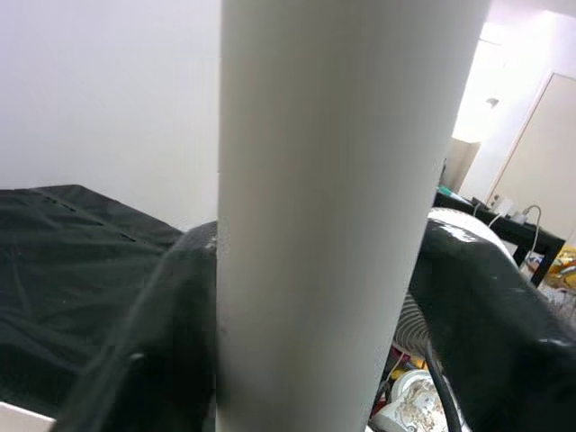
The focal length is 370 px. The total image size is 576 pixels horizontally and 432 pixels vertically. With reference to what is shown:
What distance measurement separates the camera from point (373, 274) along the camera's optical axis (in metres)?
0.057

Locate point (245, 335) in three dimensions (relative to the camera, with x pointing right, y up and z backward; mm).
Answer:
(-8, -20, -61)

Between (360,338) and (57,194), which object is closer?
(360,338)

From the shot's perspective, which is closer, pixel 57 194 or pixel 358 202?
pixel 358 202

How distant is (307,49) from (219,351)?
52 millimetres

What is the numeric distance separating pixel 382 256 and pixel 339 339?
1.6 cm

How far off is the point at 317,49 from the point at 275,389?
55mm

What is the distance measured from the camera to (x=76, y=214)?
588mm

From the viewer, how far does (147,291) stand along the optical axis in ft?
0.203

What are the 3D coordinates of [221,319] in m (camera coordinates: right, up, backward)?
(-0.012, -0.018, -0.063)

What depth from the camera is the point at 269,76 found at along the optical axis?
0.184ft

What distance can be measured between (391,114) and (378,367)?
47mm

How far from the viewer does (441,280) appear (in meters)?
0.068

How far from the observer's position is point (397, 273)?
0.060 meters

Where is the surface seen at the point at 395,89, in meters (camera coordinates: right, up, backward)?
(0.016, 0.019, -0.055)

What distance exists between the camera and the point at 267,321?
0.192ft

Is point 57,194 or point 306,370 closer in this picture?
point 306,370

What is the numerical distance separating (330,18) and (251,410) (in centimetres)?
6.6

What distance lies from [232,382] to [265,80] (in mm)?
52

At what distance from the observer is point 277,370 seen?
6.1cm

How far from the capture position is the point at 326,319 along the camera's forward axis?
58mm
